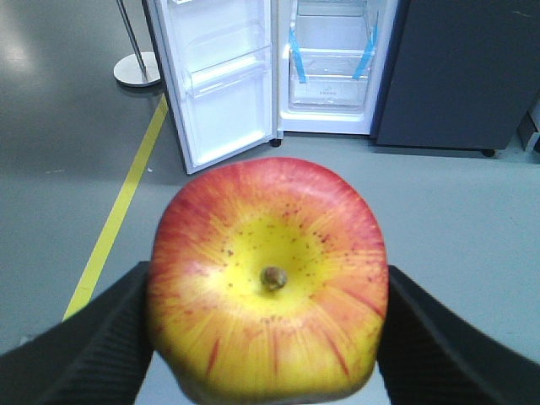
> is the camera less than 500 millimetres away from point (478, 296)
no
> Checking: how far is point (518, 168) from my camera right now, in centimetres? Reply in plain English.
The z-distance from the camera to point (518, 168) is 154.4 centimetres.
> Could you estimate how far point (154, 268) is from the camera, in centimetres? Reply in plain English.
The z-distance from the camera to point (154, 268) is 9.7 centimetres.
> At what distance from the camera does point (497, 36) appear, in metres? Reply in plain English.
From where the picture was taken, point (497, 36) is about 1.239 metres away.
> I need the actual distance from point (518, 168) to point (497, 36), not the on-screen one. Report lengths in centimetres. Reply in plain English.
The distance of point (518, 168) from point (497, 36) is about 54.1 centimetres.
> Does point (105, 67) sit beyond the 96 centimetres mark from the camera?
yes
